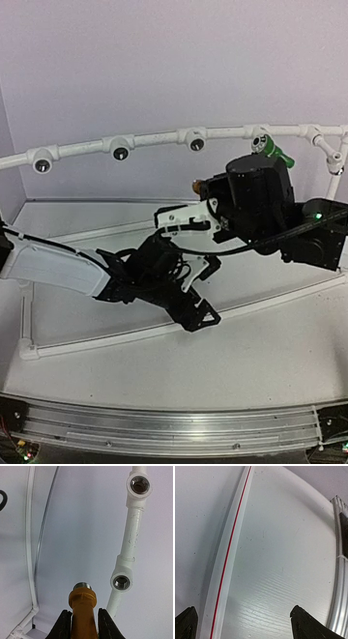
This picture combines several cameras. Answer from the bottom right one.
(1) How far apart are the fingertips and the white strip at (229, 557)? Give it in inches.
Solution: About 4.1 inches straight-line.
